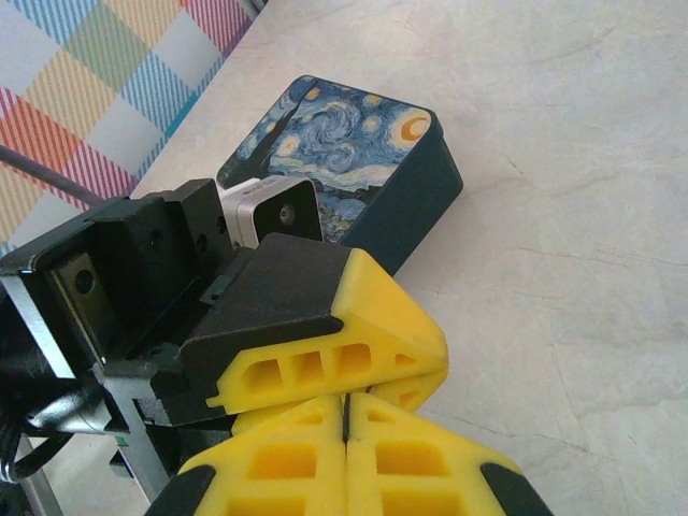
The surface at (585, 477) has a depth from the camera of 21.7 centimeters.
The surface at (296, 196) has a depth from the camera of 19.2 centimeters.
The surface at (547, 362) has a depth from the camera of 24.9 centimeters.
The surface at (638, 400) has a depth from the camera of 22.0 centimeters.
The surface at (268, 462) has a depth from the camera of 7.3 centimeters.
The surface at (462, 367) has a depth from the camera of 27.3 centimeters.
